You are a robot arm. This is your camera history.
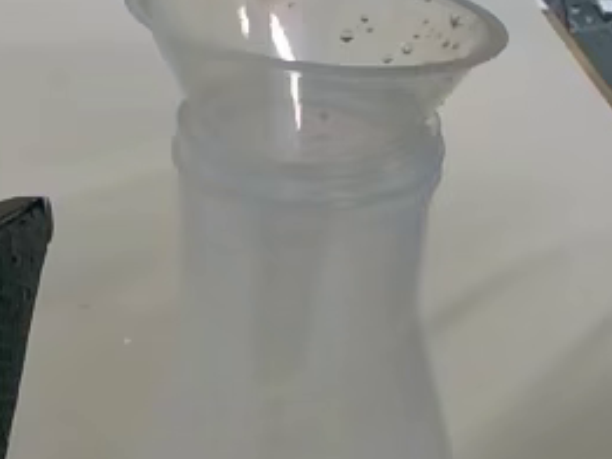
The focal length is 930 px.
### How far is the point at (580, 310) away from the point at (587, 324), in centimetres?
0.8 cm

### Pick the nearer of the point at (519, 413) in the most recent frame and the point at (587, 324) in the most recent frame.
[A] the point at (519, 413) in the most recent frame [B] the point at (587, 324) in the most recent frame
A

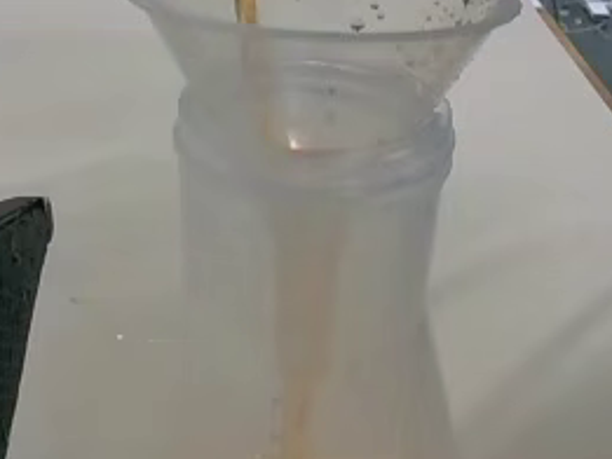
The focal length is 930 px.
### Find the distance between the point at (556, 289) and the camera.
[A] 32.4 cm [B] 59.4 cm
A

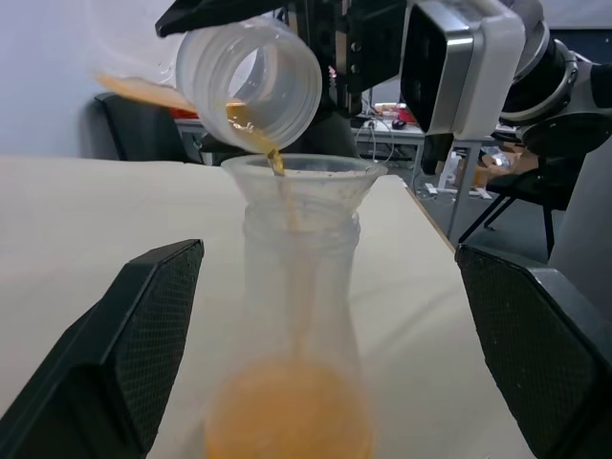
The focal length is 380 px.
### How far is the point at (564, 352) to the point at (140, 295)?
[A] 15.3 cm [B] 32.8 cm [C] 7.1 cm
C

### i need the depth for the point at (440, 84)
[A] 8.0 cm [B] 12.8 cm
B

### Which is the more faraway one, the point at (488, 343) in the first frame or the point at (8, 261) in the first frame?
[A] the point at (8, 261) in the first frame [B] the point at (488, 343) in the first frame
B

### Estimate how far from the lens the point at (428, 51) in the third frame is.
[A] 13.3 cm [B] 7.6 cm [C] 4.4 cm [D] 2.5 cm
A

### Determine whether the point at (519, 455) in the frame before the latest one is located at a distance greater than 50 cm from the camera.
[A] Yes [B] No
B

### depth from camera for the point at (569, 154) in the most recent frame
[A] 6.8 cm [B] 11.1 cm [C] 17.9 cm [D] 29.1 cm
D

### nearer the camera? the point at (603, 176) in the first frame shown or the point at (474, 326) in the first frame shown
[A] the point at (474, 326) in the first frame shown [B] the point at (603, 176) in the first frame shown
A

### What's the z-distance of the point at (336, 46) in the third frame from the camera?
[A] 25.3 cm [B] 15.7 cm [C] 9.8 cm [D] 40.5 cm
B

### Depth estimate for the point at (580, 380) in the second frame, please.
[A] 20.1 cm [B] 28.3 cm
B

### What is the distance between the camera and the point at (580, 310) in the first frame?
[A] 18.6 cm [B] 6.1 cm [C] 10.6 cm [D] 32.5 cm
D

